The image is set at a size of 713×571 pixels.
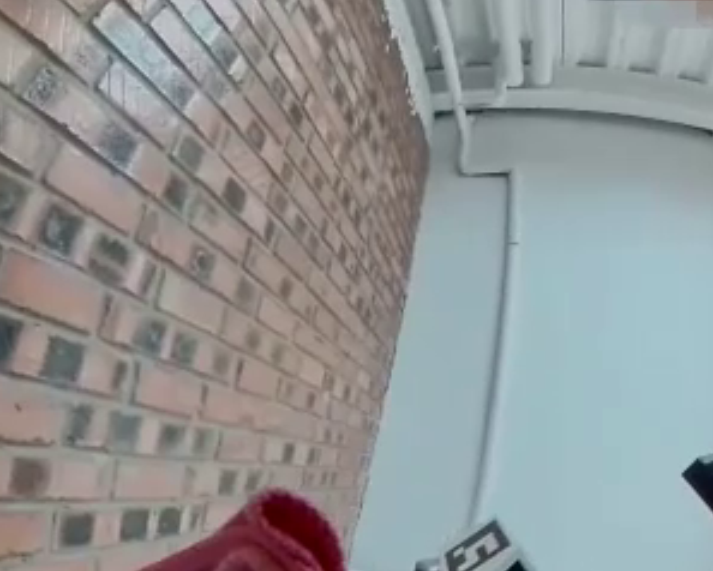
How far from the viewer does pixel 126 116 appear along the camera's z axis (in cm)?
38.6

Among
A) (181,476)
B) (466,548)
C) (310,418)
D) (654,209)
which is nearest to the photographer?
(466,548)

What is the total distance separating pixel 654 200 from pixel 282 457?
5.420 ft

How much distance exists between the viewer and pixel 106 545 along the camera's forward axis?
30.1 centimetres

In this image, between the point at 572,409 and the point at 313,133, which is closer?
the point at 313,133

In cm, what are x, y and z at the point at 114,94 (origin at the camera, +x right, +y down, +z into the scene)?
(-26.5, -23.5, 36.9)

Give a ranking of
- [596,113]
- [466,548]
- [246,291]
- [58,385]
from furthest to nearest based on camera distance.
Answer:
1. [596,113]
2. [246,291]
3. [58,385]
4. [466,548]

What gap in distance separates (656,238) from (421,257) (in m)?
0.922

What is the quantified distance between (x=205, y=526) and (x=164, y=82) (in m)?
0.643

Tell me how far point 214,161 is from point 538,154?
4.895 ft

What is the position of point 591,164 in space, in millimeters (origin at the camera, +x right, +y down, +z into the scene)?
(982, -566, 1455)

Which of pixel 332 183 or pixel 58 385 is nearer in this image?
pixel 58 385

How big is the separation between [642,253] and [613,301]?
24.7 cm

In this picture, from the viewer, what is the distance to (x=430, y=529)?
3.220 feet

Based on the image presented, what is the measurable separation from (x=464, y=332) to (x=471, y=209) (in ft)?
1.815

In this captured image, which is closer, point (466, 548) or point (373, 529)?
point (466, 548)

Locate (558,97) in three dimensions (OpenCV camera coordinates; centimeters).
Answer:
(86.7, -87.5, 151.6)

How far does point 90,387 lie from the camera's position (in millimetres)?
328

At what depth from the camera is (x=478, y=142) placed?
1.701 metres

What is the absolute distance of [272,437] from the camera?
0.637 m

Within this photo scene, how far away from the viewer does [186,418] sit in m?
0.451

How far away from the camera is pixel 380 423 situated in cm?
121.8

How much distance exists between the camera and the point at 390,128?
122.3 cm
